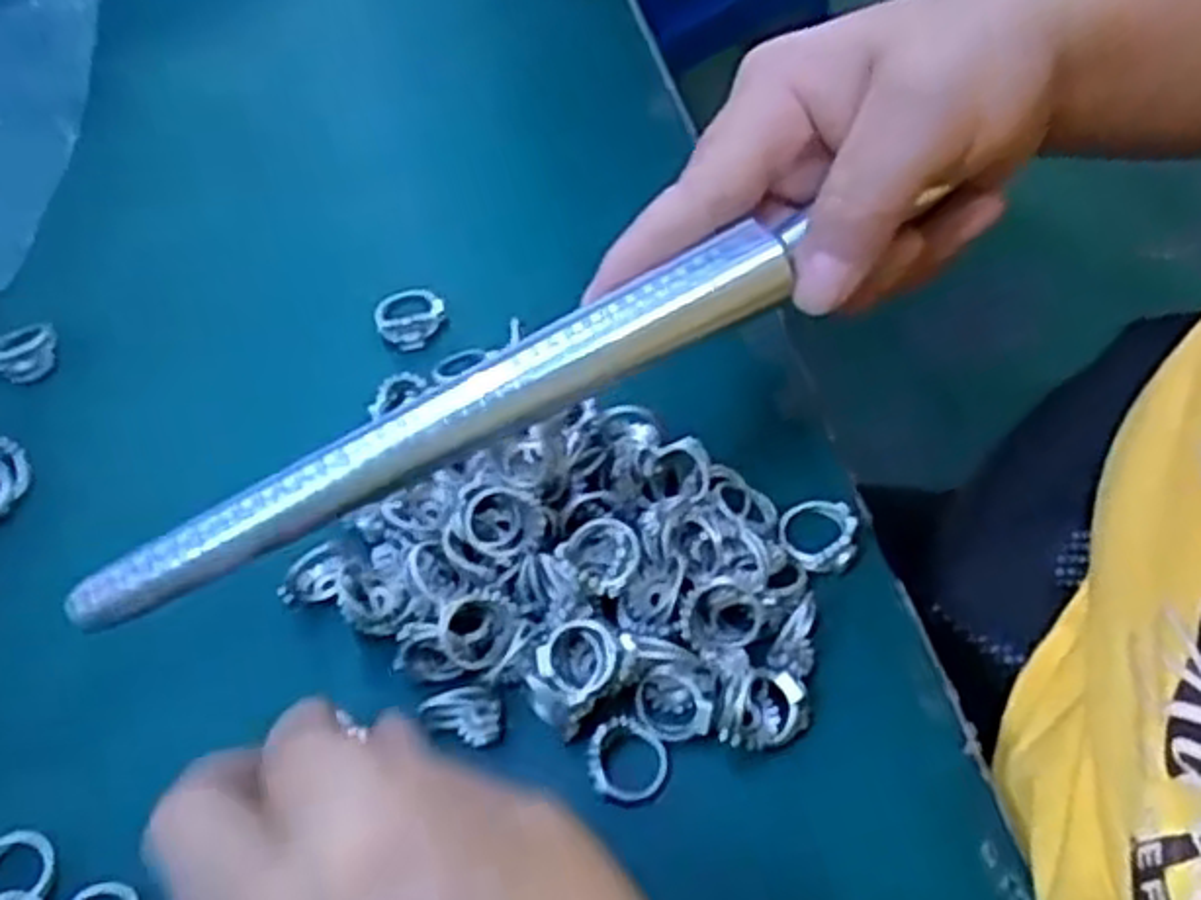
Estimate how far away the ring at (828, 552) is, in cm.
34.4
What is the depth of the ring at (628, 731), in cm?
31.2
